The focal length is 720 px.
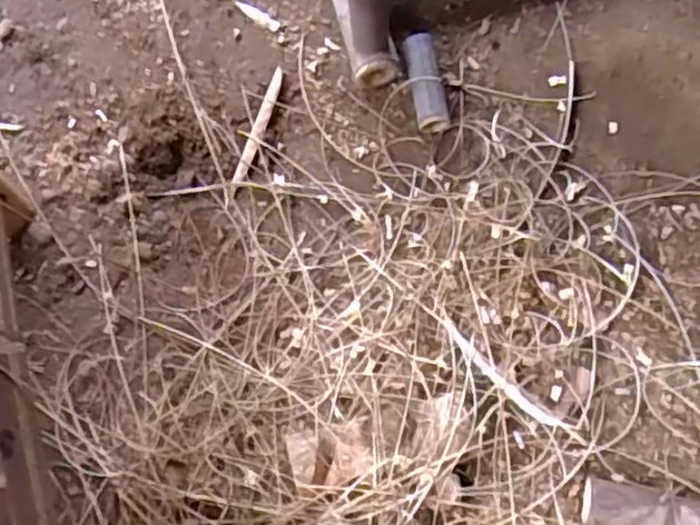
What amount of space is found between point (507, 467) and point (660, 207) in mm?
544

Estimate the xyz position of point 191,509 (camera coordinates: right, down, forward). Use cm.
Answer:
(-24.7, 38.4, 113.7)

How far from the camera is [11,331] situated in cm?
109.3

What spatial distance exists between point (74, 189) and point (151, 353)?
1.093ft

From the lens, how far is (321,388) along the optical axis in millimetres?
1185

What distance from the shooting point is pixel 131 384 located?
1192mm

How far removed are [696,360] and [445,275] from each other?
1.451 ft

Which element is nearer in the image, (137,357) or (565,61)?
(137,357)

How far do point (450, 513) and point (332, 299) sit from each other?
15.68 inches

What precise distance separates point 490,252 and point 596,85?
0.39 meters

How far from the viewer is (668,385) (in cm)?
117.0

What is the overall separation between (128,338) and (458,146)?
0.67 metres

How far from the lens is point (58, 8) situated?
140.5 centimetres

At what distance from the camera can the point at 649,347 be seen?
47.16 inches

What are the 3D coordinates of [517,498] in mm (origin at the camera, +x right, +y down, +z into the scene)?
(264, 372, 1126)

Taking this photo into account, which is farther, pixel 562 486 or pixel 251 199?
pixel 251 199

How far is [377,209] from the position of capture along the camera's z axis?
127.8 centimetres

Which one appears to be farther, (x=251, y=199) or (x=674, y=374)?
(x=251, y=199)

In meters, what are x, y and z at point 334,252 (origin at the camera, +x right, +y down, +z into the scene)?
(-0.026, -0.017, 1.265)

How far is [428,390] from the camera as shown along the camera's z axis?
116.8 centimetres

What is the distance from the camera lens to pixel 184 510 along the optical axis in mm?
1138
